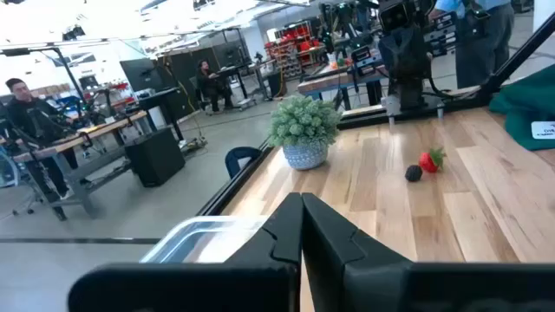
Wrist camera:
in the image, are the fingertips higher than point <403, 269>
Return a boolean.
true
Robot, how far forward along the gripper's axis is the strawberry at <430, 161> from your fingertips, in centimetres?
~30.8 centimetres
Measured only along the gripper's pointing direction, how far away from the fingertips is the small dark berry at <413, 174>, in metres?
~0.299 metres
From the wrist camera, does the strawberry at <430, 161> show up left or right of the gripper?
right
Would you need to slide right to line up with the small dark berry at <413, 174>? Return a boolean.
true
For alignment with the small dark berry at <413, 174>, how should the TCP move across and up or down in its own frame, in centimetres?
right by 19.3 centimetres, down by 11.4 centimetres
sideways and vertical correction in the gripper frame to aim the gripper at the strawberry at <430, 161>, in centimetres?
right by 22.1 centimetres, down by 9.6 centimetres
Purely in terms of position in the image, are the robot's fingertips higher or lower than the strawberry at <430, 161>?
lower
